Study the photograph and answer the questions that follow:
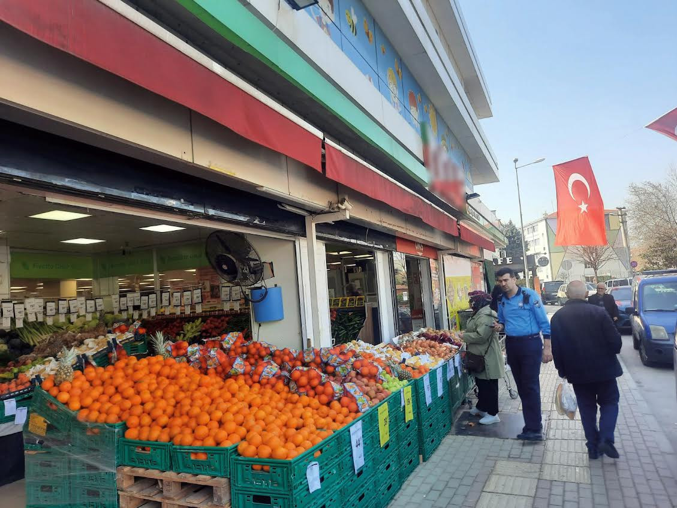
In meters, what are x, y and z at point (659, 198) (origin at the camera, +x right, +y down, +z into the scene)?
(21.76, -3.78, 29.89)

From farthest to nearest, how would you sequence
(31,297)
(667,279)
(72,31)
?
(667,279) → (31,297) → (72,31)

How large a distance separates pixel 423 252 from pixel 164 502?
9.53 metres

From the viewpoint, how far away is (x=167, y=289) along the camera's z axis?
10109mm

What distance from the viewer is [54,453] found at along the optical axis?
3.58 m

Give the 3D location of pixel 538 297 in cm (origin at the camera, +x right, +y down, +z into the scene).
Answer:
(246, 54, 543)

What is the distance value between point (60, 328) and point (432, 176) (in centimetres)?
862

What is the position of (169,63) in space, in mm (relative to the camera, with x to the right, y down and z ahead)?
(-1060, -1195, 2768)

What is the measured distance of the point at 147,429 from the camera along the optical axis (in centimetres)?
332

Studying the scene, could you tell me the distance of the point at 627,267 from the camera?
47344mm

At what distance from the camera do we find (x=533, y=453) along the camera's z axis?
16.4 ft

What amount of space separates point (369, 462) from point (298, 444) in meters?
0.91

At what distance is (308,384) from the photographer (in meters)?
4.33

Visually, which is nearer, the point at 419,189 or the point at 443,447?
the point at 443,447

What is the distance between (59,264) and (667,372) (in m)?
13.1

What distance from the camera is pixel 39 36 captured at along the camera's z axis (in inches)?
82.7

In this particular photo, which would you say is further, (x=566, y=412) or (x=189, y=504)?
(x=566, y=412)

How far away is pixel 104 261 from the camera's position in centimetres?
1074

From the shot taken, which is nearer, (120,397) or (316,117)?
(120,397)

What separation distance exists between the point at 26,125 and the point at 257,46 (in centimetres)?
219

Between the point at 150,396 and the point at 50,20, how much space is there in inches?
112

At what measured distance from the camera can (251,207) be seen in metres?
5.20

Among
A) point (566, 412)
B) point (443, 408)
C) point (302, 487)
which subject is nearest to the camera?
point (302, 487)
